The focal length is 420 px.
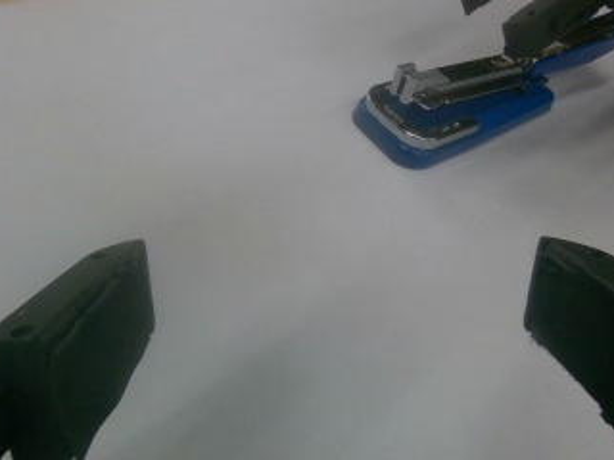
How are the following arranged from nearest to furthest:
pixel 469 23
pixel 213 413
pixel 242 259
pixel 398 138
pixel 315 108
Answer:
1. pixel 213 413
2. pixel 242 259
3. pixel 398 138
4. pixel 315 108
5. pixel 469 23

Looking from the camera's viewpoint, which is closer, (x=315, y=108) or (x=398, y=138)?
(x=398, y=138)

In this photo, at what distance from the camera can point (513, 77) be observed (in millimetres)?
249

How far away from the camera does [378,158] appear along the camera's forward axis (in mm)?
225

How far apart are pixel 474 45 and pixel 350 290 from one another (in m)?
0.254

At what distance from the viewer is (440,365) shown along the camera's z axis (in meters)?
0.155

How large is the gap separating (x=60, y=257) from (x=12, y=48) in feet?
0.549

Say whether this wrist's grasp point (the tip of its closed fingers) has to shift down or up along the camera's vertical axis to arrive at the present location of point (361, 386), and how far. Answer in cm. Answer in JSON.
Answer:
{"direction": "down", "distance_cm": 4.7}

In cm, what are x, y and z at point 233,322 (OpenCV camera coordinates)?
(-2.8, 3.5, 15.5)

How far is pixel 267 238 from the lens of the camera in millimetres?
181

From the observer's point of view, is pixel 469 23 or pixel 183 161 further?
pixel 469 23

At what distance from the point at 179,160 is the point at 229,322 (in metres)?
0.092

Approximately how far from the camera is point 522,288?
0.598 feet

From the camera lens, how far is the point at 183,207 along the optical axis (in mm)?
186

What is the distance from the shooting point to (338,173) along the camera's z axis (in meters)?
0.213

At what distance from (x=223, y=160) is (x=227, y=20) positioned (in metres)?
0.148

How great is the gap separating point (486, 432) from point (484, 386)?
16 mm

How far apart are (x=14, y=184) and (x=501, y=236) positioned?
22.6cm

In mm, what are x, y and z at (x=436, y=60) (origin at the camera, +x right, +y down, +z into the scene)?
(93, -123, 302)

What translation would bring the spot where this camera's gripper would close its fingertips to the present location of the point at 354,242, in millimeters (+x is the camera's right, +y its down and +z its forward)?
(14, -2, 72)

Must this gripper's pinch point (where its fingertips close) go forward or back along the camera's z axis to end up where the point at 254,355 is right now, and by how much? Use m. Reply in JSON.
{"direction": "forward", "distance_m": 0.035}

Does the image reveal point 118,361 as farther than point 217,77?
No

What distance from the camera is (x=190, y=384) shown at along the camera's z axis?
139 millimetres

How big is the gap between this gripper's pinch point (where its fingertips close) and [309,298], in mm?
56

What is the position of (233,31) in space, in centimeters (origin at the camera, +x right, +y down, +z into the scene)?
(-5.2, -13.9, 29.0)

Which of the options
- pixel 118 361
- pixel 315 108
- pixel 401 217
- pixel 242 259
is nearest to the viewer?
pixel 118 361

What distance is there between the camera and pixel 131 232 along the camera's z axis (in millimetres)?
174
